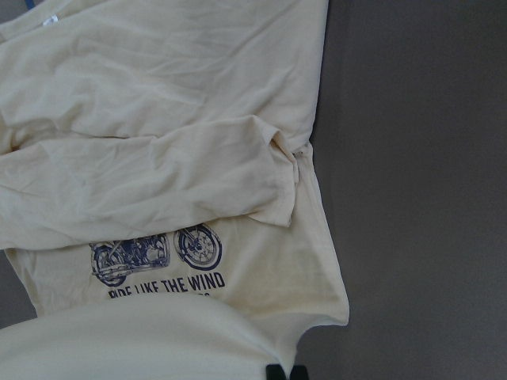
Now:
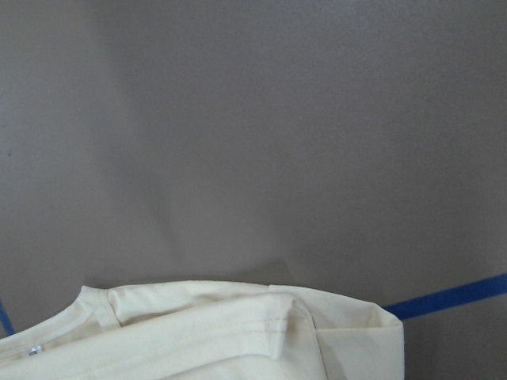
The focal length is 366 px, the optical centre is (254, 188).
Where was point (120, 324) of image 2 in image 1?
out of view
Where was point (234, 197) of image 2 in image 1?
out of view
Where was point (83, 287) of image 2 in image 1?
out of view
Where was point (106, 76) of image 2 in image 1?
out of view
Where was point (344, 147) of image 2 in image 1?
out of view
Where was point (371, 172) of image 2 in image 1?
out of view
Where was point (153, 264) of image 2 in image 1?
out of view
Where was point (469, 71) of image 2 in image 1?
out of view
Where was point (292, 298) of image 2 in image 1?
out of view
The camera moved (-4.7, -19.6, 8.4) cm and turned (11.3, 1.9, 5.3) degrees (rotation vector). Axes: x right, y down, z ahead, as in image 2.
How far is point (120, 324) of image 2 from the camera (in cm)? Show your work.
Same point in image 1: out of view, so can't triangulate
Estimated depth ≈ 25.0 cm
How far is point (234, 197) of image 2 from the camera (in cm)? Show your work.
Same point in image 1: out of view, so can't triangulate
Estimated depth ≈ 21.9 cm
